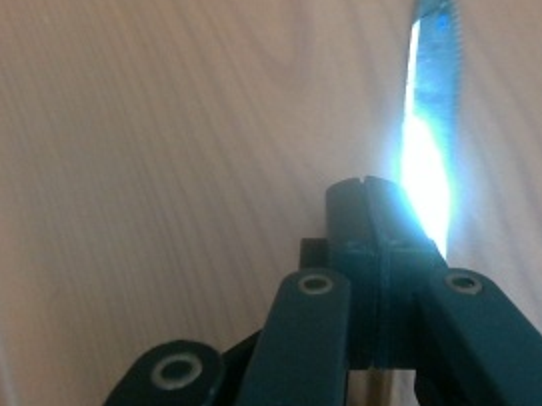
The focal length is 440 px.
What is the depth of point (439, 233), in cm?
12.7
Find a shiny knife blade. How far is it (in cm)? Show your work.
Position in the image: (435, 67)
Edges: (404, 103), (457, 107)
Apparent size = sqrt((457 - 404)^2 + (107 - 103)^2) = 53 px
Physical size: about 1.7 cm
Depth = focal length * physical size / apparent size = 440 * 1.7 / 53 = 14.1 cm
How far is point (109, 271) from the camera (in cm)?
13.2
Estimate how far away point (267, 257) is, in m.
0.13
